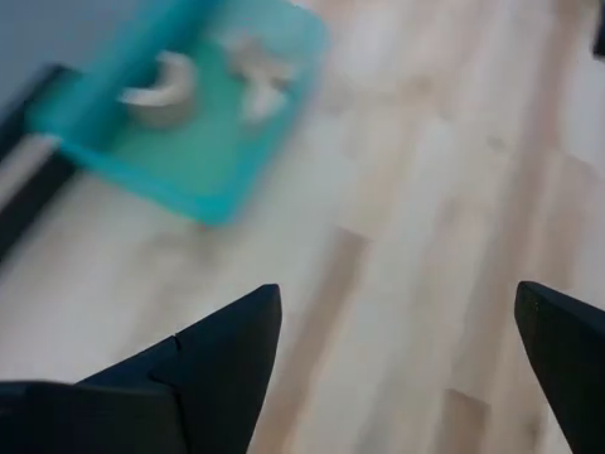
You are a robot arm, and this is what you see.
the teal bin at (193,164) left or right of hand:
left
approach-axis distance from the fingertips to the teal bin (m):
0.229
